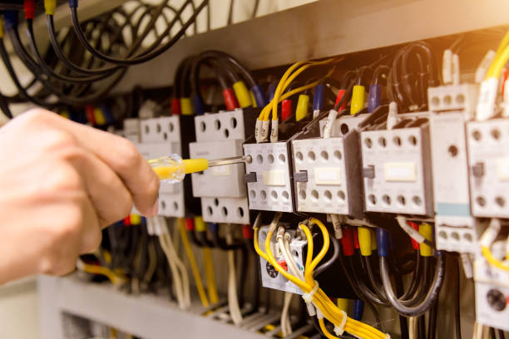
Which would the camera see as farther away: the yellow screwdriver seen at (x=188, y=165) or the white wire seen at (x=232, y=285)? white wire
Which would the camera see as farther away: the spot at pixel (x=354, y=102) or the spot at pixel (x=13, y=137)? spot at pixel (x=354, y=102)
What is the distance between the camera and the spot at pixel (x=389, y=42)? Give it in centimeters. Number only. 48.2
what is distance of the spot at pixel (x=452, y=212) to the camera
Give it in centimeters. Number only. 42.6
what is distance between the yellow screwdriver seen at (x=188, y=165) and the spot at pixel (x=389, y=42)
Give it in centimeters. Number only. 16.1
